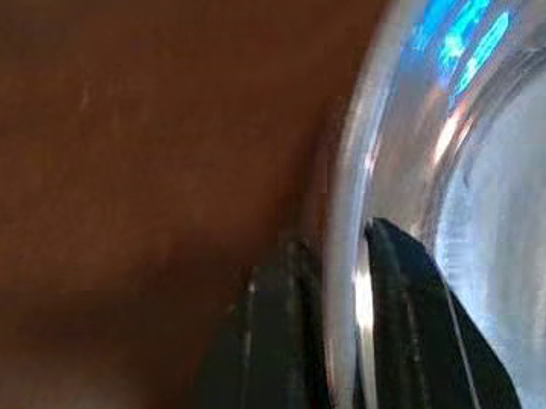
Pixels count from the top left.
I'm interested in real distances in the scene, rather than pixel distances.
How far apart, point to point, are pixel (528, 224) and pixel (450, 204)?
18 mm.
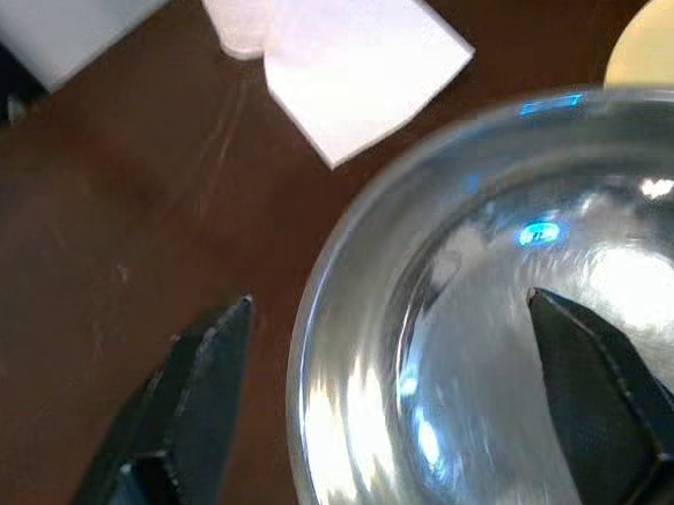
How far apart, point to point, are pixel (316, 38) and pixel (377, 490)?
223 mm.
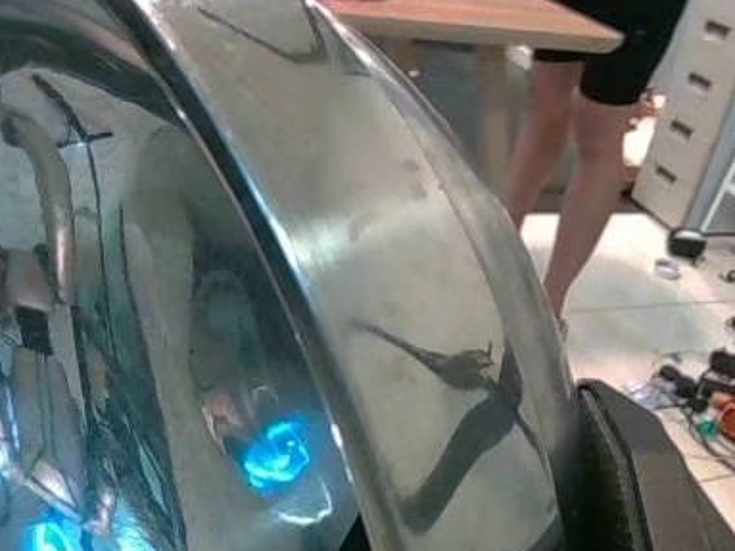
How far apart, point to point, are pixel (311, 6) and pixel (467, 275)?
32 mm.
